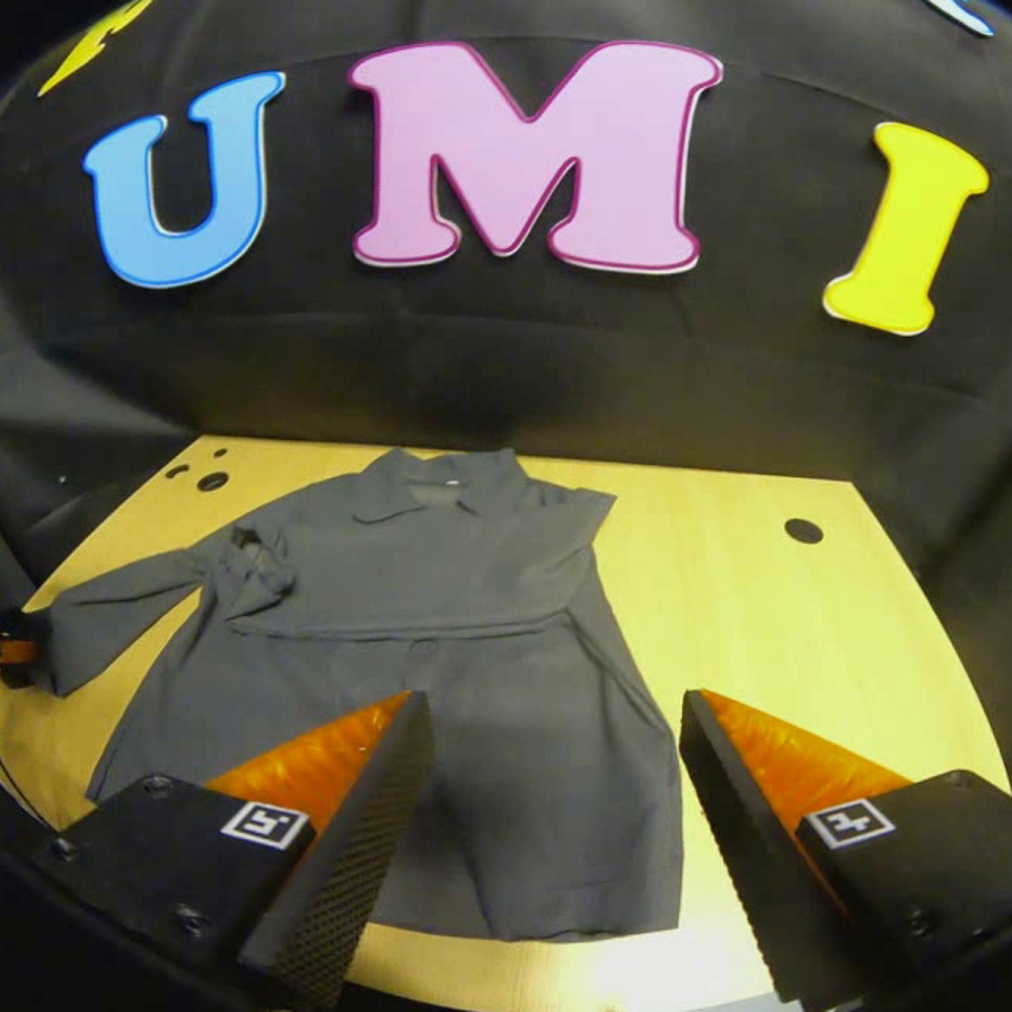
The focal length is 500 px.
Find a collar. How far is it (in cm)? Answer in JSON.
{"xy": [492, 481], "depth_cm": 66.9}
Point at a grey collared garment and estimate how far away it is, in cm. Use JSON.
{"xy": [401, 580], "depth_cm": 49.8}
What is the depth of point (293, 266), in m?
0.479
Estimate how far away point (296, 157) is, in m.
0.369
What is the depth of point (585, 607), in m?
0.467
